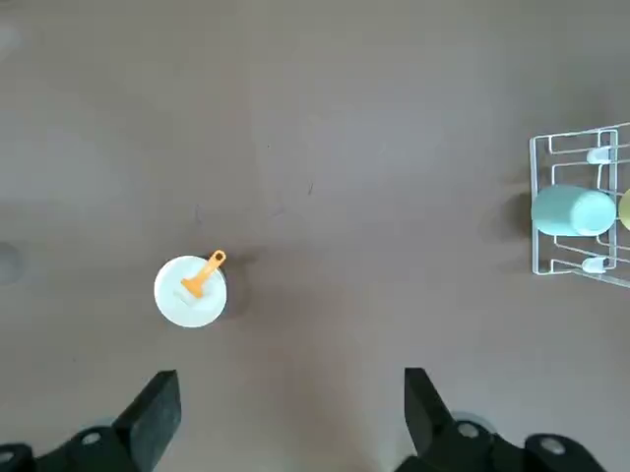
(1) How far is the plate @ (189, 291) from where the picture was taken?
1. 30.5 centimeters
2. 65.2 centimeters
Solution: 2. 65.2 centimeters
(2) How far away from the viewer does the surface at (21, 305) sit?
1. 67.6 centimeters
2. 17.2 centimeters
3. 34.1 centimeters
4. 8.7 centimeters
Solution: 1. 67.6 centimeters
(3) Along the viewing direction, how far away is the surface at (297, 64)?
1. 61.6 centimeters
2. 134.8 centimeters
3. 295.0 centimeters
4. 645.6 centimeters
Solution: 1. 61.6 centimeters
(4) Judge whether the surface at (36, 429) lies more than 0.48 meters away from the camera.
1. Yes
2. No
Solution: 1. Yes
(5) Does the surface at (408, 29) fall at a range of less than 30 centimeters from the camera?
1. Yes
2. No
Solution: 2. No
